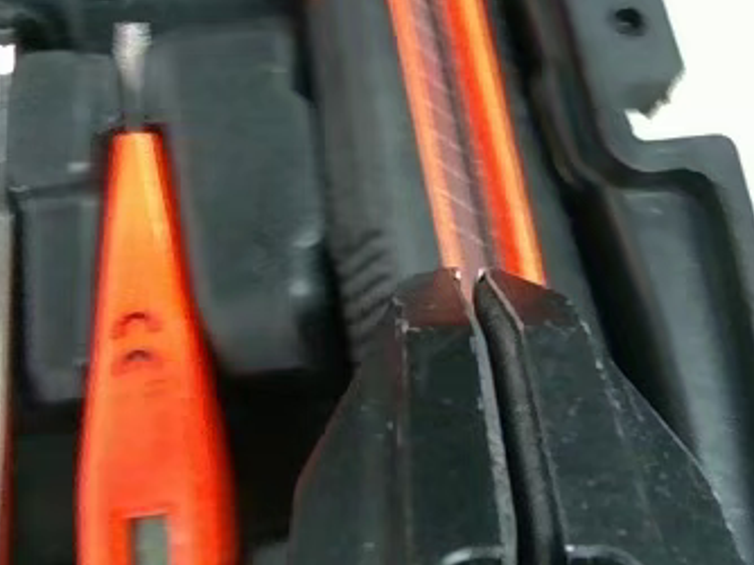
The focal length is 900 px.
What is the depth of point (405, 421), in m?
0.067
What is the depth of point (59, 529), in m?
0.113
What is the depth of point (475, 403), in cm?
6.9
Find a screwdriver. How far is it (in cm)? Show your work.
Location: (154, 480)
Endpoints: (86, 410), (217, 405)
Size in the image = sqrt((217 - 86)^2 + (410 - 405)^2) = 131 px
True size: about 1.6 cm
Depth = focal length * true size / size in the image = 900 * 1.6 / 131 = 11.0 cm
